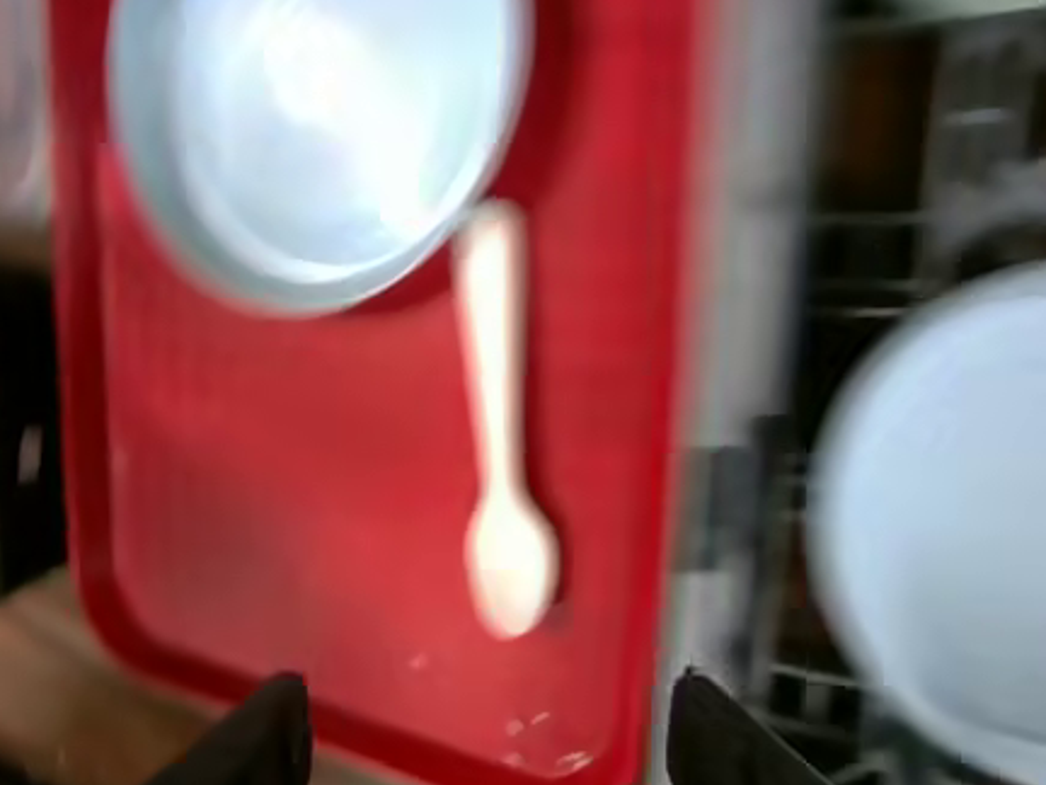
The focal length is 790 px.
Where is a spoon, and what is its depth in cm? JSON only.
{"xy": [502, 425], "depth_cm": 28.9}
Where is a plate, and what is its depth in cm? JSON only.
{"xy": [315, 122], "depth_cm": 31.0}
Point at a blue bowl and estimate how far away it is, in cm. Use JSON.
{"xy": [1042, 522], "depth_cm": 14.8}
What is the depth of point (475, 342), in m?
0.29
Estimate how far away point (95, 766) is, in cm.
45.1
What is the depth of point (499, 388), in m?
0.29
